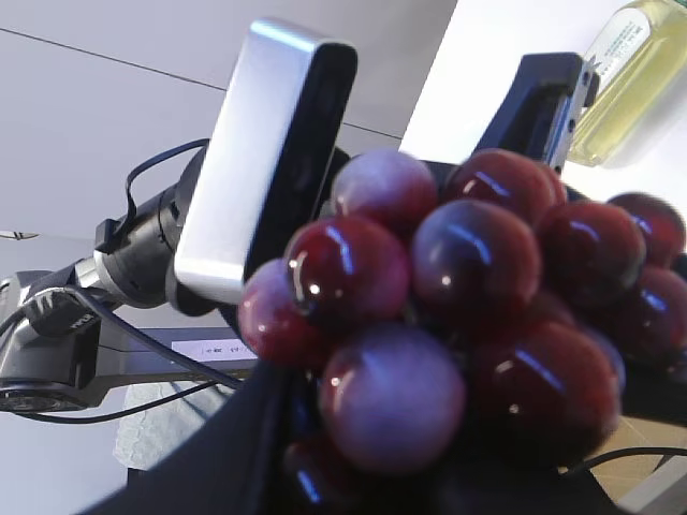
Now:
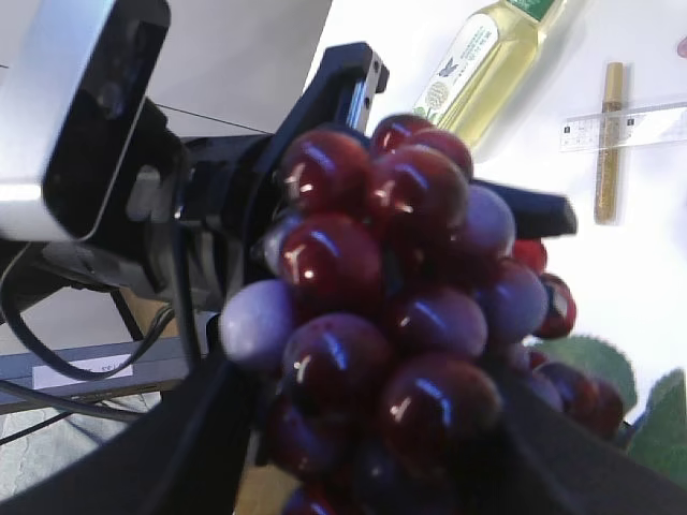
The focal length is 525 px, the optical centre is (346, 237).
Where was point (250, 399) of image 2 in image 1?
on the gripper
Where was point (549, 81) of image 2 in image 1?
out of view
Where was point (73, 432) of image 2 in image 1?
[185, 407]
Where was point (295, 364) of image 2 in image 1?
moved
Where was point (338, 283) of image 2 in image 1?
moved
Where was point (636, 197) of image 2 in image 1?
out of view
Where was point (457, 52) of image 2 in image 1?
[601, 48]
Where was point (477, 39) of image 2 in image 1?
[625, 35]
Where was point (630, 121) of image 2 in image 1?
out of view
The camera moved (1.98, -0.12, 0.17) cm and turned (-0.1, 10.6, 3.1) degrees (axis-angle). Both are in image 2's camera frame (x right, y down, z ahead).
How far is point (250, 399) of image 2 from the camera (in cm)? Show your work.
In image 1: it moves with the camera, so can't triangulate
Depth by eye: about 11.1 cm
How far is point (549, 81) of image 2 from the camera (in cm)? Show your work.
In image 1: out of view, so can't triangulate
Depth by eye: about 48.7 cm
